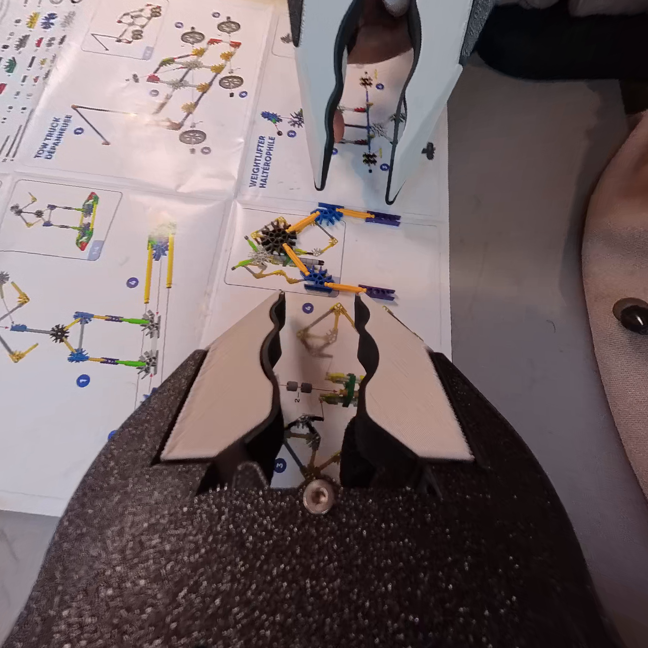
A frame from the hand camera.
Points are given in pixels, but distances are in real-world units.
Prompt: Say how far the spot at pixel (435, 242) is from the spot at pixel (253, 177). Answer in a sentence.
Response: My estimate is 131 millimetres.

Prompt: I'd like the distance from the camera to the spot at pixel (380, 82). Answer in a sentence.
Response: The camera is 214 millimetres from the spot at pixel (380, 82).

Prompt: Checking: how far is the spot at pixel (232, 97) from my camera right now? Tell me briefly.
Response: Around 204 millimetres.

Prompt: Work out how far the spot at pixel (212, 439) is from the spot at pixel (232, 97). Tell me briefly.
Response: Around 245 millimetres.

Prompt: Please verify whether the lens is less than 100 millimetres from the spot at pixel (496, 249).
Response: nope

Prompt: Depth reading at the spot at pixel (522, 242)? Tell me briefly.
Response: Somewhere near 180 millimetres.

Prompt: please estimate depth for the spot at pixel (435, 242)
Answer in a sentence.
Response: Its depth is about 178 millimetres.

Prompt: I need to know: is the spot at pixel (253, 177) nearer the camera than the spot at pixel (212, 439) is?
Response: nope

